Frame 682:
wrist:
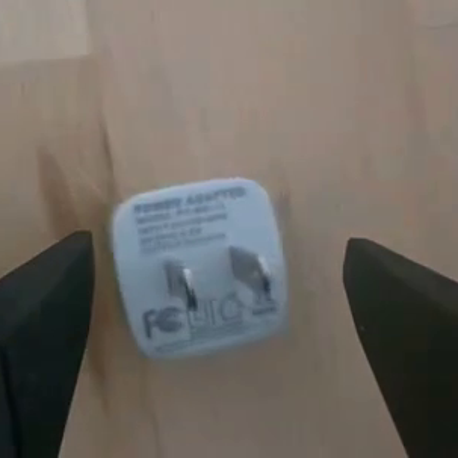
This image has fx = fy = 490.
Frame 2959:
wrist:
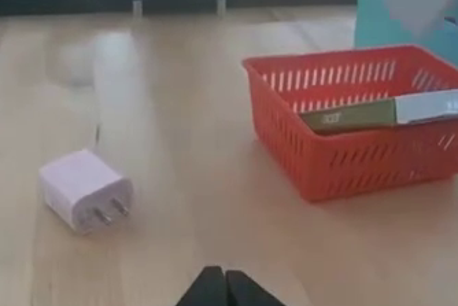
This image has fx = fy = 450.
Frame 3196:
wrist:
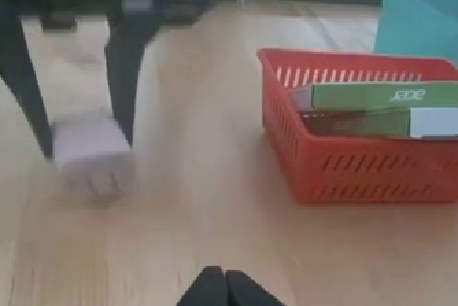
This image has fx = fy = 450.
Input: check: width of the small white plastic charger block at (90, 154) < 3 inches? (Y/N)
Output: Y
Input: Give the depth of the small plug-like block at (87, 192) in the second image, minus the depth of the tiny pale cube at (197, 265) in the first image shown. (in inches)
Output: 6.1 inches
